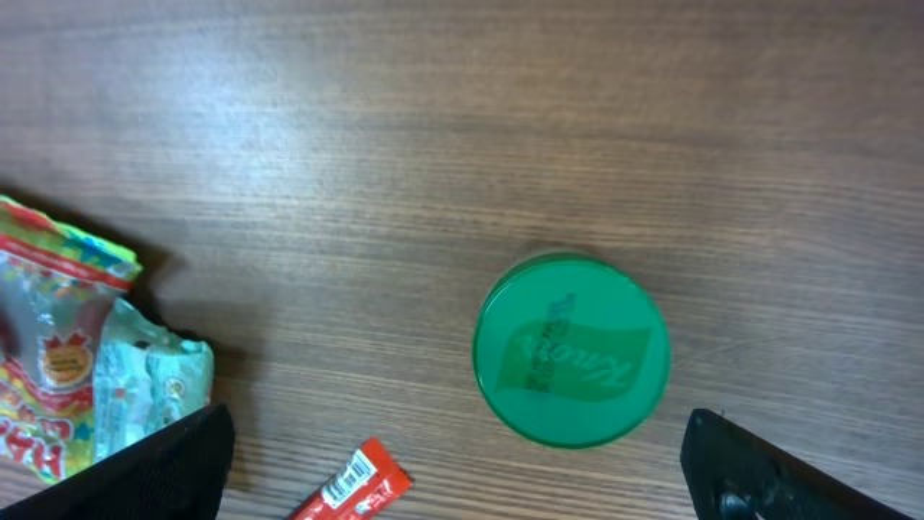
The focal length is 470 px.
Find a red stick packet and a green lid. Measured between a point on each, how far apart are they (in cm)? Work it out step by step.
Red stick packet: pixel (367, 486), depth: about 25.9 cm
Green lid: pixel (572, 345), depth: about 15.5 cm
Offset in the image plane: about 13.1 cm
Depth offset = 25.9 - 15.5 = 10.4 cm
Total distance = sqrt(offset in the image plane^2 + depth offset^2) = sqrt(13.1^2 + 10.4^2) = 16.7 cm
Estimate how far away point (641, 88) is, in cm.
22.4
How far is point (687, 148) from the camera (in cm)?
22.3
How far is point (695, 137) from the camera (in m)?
0.222
